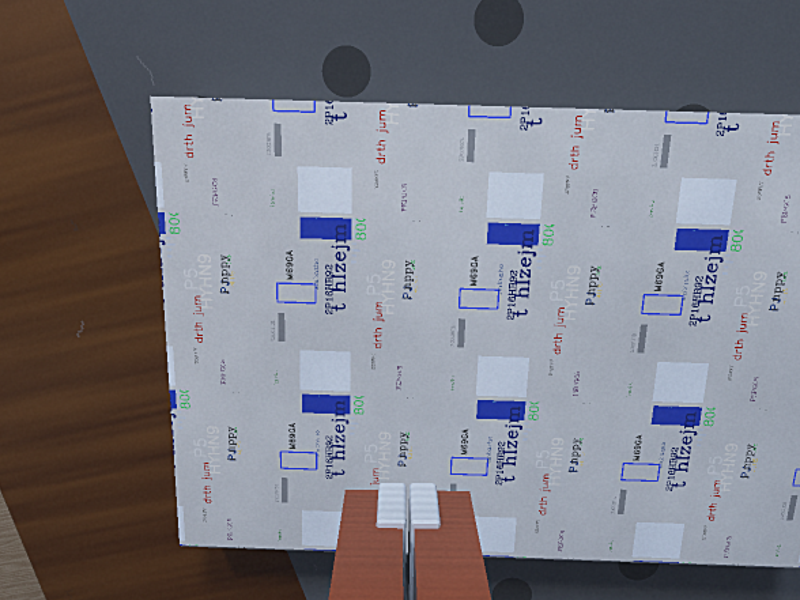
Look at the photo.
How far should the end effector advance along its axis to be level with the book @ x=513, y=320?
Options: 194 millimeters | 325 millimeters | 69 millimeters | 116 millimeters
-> 69 millimeters
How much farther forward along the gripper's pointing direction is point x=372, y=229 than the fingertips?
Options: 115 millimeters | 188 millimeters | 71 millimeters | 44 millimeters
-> 71 millimeters
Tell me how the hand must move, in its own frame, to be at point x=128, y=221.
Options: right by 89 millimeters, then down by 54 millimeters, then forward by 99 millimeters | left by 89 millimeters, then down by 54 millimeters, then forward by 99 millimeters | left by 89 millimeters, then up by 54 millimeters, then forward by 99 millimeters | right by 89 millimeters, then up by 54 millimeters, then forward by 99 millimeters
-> left by 89 millimeters, then up by 54 millimeters, then forward by 99 millimeters
